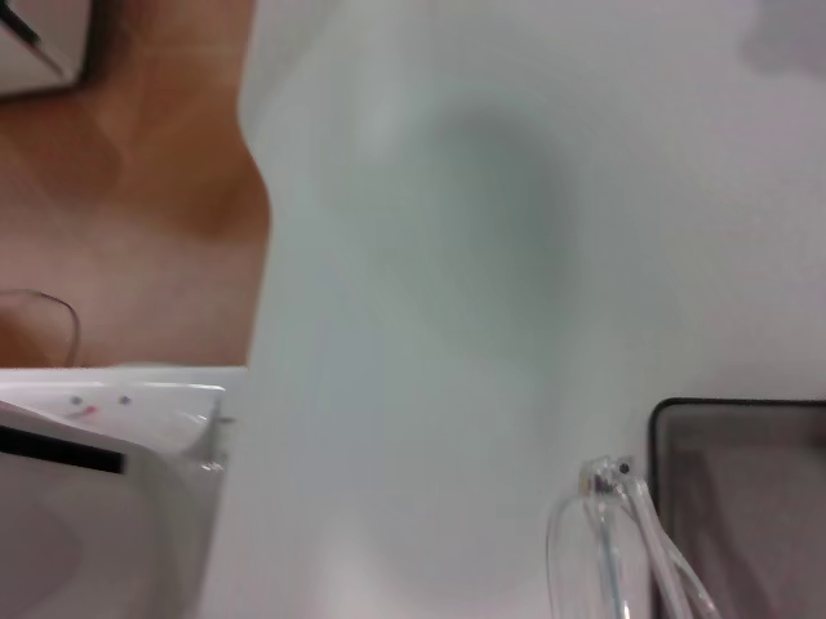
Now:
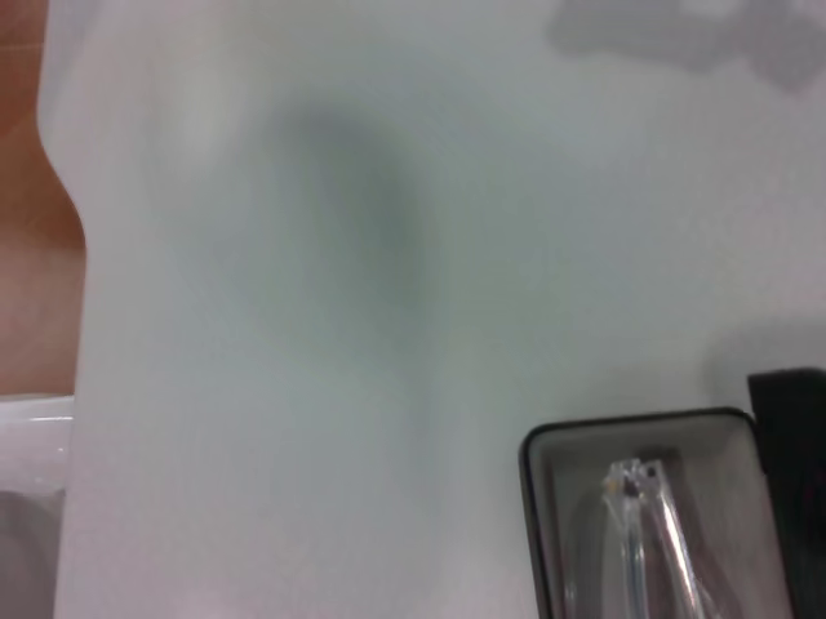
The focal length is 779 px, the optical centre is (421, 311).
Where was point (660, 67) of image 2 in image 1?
[806, 85]
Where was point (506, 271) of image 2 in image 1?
[644, 264]
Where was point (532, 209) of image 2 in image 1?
[673, 209]
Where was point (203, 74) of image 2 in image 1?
[381, 74]
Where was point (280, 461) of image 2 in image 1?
[425, 416]
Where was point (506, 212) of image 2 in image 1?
[648, 210]
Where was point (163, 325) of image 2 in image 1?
[332, 290]
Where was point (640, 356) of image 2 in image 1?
[769, 351]
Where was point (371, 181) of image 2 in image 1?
[523, 175]
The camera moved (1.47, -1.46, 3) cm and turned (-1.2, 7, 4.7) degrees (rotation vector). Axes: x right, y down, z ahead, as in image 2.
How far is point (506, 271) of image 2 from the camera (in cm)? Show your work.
In image 1: (644, 264)
Lens distortion: small
Corrected for the turn = (644, 264) rotated by (1.2, -7, -4.7) degrees = (539, 235)
Parallax in y = 235 - 271 = -36 px
Pixels from centre = 235 - 311 = -76 px
Depth = (focal length * move down - pixels from centre * move ahead) / parallax = (779 * (-1.46) - (-76) * 3) / (-36) = (-1137.34 - (-228)) / (-36) = -909.34 / (-36) = 25.3 cm
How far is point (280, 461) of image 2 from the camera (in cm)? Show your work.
In image 1: (425, 416)
Lens distortion: small
Corrected for the turn = (425, 416) rotated by (1.2, -7, -4.7) degrees = (338, 403)
Parallax in x = 338 - 280 = 58 px
Pixels from centre = 338 - 421 = -83 px
Depth = (focal length * move right - pixels from centre * move ahead) / parallax = (779 * 1.47 - (-83) * 3) / 58 = (1145.13 - (-249)) / 58 = 1394.13 / 58 = 24.0 cm
